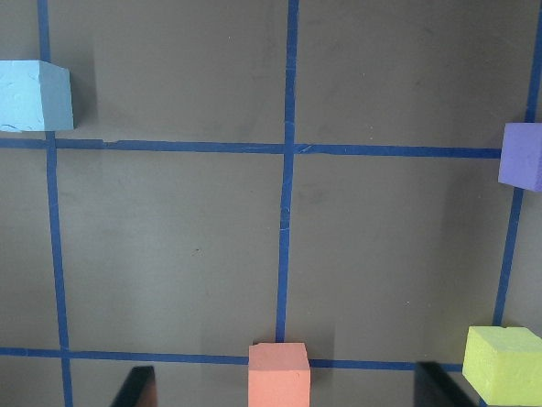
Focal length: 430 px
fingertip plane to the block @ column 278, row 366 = 248 mm
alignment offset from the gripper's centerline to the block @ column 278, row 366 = right: 13 mm, then down: 111 mm
